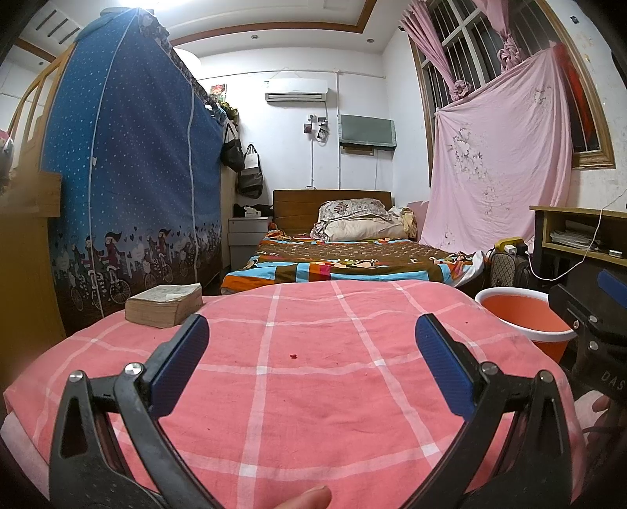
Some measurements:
Prompt: What's the spatial distance between the spot at pixel (196, 295) and the spot at pixel (300, 68) in cm? Number only.
Response: 334

Prompt: how far away is the spot at pixel (303, 60) from the camera in this shot
(in cm) Number only.
Response: 254

Prompt: Farther one, the spot at pixel (424, 106) or the spot at pixel (196, 295)?
Response: spot at pixel (424, 106)

